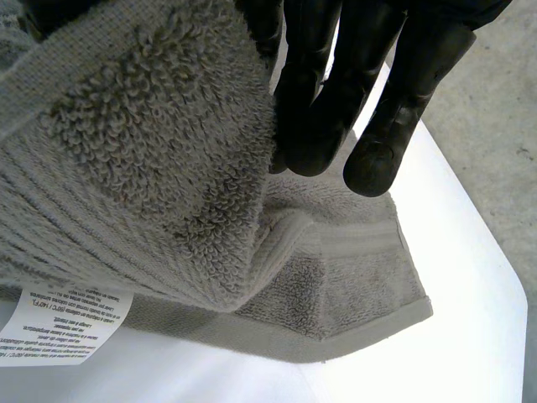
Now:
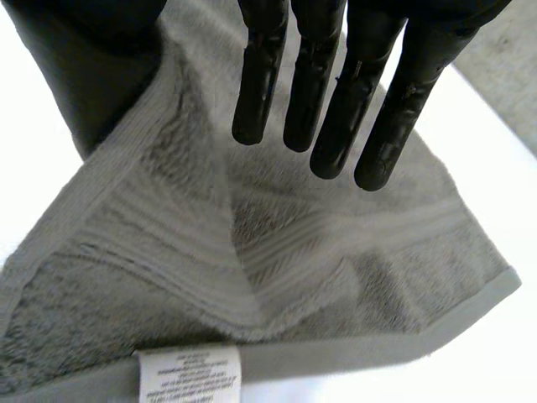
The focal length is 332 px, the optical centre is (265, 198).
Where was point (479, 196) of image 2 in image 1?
[399, 203]
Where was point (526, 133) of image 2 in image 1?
[449, 150]
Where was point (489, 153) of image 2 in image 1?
[415, 163]
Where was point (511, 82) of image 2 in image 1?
[442, 101]
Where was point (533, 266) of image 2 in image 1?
[436, 272]
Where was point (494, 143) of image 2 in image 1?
[421, 155]
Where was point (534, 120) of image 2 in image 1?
[457, 139]
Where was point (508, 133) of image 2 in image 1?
[434, 148]
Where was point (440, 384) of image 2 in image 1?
[330, 380]
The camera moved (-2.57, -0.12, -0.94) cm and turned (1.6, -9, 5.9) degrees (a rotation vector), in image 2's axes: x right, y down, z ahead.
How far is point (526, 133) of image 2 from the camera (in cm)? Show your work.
Match in image 1: (449, 150)
Lens distortion: small
Corrected for the turn = (449, 150) rotated by (-1.6, 9, -5.9) degrees = (517, 131)
Shift in x = 517 - 526 = -9 px, too small to triangulate
Depth: about 56.3 cm
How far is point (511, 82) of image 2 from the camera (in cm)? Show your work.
Match in image 1: (442, 101)
Lens distortion: small
Corrected for the turn = (442, 101) rotated by (-1.6, 9, -5.9) degrees = (502, 80)
Shift in x = 502 - 511 = -9 px, too small to triangulate
Depth: about 55.3 cm
